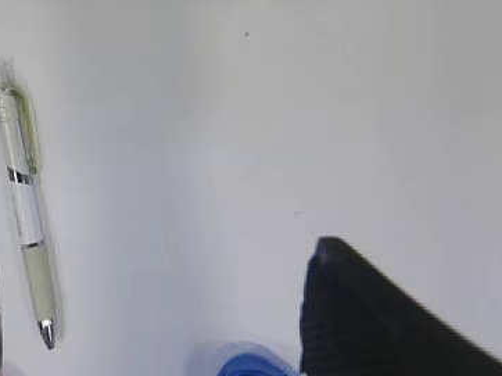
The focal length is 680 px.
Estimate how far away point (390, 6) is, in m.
0.33
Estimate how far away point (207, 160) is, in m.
0.34
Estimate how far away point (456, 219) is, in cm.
32.8
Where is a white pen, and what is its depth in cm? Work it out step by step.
Location: (13, 108)
Edges: (4, 63), (55, 346)
Span in pixels = √((55 − 4)² + (346 − 63)²) = 288 px
Physical span ≈ 14.9 cm
Depth = focal length × physical span ÷ span in pixels = 680 × 14.9 ÷ 288 = 35.2 cm
